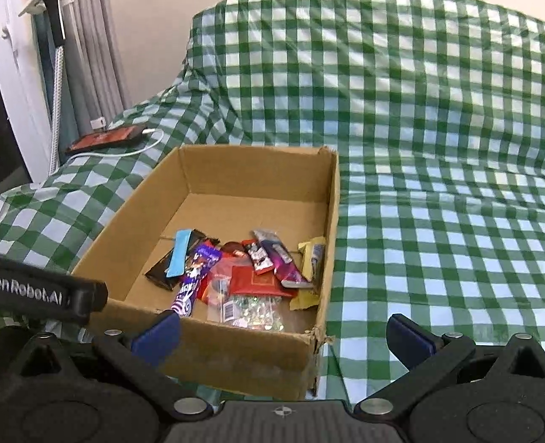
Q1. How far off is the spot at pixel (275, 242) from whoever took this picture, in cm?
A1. 43.6 cm

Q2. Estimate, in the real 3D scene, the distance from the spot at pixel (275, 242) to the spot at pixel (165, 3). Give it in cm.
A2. 89.9 cm

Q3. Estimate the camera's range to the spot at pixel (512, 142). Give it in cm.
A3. 60.2 cm

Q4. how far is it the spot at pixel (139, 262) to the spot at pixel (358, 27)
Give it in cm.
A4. 65.9 cm

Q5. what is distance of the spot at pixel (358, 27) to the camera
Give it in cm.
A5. 60.7 cm

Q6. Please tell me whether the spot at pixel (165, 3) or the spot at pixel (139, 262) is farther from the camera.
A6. The spot at pixel (165, 3)

